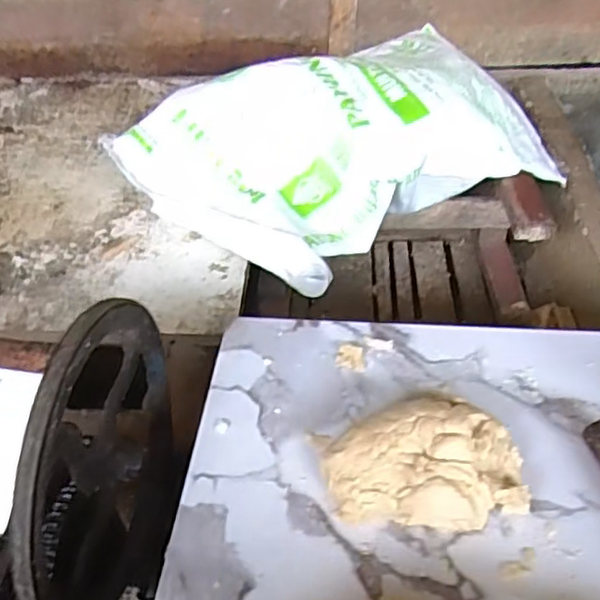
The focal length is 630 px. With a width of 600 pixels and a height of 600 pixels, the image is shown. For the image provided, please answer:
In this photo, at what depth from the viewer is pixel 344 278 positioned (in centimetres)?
120.4

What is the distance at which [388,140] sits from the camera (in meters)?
0.962

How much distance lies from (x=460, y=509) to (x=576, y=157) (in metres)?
0.965

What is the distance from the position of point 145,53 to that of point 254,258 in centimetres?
77.5

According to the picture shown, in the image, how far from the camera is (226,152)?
1022mm

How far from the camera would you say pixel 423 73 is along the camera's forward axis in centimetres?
101.7

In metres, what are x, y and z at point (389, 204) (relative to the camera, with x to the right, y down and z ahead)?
(0.140, -0.149, 0.990)

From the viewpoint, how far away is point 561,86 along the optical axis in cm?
144.9

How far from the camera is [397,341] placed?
23.33 inches

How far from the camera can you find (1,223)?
3.551 feet

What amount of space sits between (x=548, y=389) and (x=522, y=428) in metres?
0.049

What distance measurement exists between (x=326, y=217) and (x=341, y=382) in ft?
1.590

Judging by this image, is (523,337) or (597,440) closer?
(597,440)

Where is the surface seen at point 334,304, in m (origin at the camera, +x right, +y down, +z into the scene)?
(0.063, 0.008, 1.173)

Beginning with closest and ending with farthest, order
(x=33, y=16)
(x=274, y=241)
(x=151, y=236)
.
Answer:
1. (x=274, y=241)
2. (x=151, y=236)
3. (x=33, y=16)

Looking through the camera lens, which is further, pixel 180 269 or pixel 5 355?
pixel 180 269

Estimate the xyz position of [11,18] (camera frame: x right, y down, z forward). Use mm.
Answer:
(-640, -625, 1407)

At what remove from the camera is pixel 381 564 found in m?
0.446

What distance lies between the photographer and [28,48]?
1448 mm

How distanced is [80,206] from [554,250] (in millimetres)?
857

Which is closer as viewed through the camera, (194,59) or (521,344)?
(521,344)

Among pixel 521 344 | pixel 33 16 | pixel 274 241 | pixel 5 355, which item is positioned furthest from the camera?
pixel 33 16

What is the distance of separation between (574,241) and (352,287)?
0.395 meters
